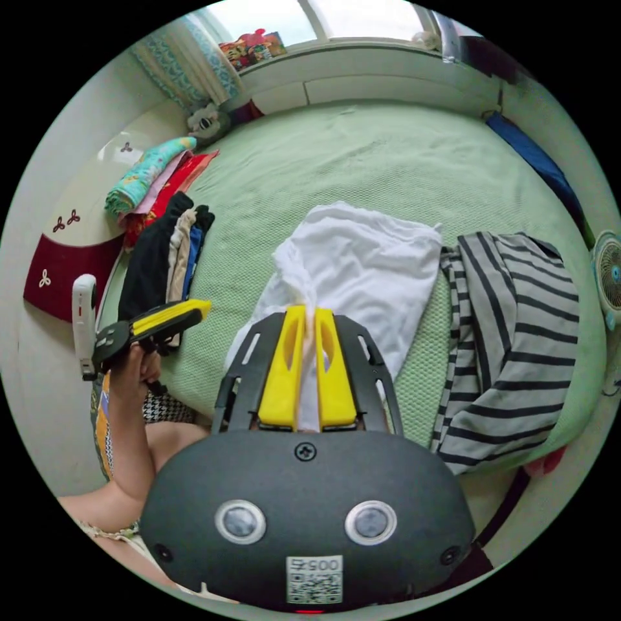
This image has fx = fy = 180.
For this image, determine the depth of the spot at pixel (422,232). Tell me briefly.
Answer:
That's 23.5 cm.
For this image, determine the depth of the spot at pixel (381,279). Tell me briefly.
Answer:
That's 24.4 cm.
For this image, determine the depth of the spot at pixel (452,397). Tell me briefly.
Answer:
That's 18.5 cm.
